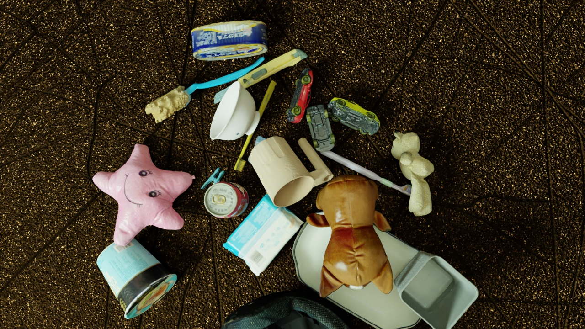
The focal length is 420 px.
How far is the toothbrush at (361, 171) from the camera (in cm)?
79.4
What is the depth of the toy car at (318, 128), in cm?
79.8
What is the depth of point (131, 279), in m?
0.730
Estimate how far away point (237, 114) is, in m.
0.761
